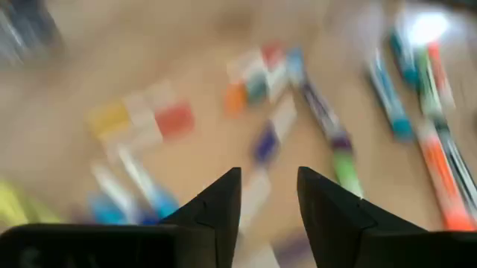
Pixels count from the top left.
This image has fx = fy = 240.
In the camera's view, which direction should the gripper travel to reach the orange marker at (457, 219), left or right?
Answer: Right
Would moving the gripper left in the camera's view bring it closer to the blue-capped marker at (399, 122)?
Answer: No
